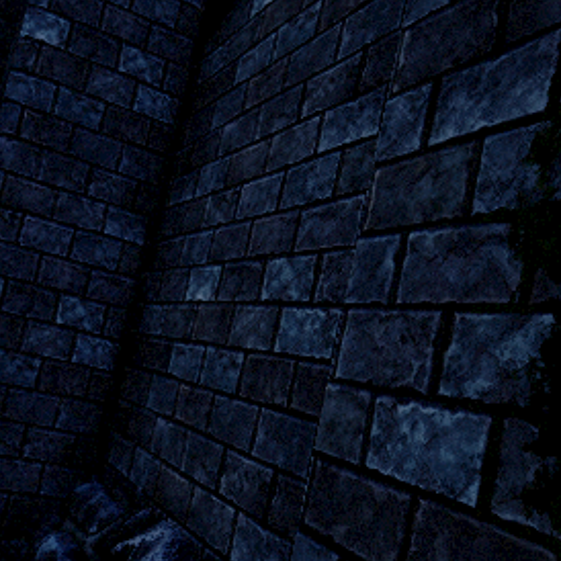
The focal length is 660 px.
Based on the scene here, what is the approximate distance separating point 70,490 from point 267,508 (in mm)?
1701

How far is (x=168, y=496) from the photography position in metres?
2.89

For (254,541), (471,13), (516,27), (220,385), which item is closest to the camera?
(516,27)

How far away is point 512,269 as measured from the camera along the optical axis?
131cm

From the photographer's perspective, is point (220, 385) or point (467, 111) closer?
point (467, 111)

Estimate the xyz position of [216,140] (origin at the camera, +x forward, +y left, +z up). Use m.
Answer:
(3.53, 0.36, 0.75)

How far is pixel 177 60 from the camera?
3.89 meters

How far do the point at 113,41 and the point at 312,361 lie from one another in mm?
2415

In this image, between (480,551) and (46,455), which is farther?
(46,455)

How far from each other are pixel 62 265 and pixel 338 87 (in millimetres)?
1794

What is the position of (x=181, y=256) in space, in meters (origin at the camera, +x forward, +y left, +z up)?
(3.52, 0.55, 0.12)

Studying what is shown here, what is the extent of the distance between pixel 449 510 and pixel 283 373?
116 cm

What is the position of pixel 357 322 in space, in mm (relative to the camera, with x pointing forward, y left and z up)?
(1646, -174, -104)

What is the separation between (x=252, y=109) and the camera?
3229 millimetres

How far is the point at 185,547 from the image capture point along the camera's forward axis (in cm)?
261

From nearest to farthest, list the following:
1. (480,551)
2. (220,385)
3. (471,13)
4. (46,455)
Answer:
(480,551) < (471,13) < (220,385) < (46,455)

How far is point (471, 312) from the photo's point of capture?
136 centimetres

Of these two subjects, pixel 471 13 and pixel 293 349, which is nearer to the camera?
pixel 471 13

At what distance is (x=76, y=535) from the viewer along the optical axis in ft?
9.88

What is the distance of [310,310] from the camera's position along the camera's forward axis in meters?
2.36

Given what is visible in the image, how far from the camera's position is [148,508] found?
9.94ft

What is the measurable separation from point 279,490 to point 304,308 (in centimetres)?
64

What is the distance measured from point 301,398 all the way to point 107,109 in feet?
7.30
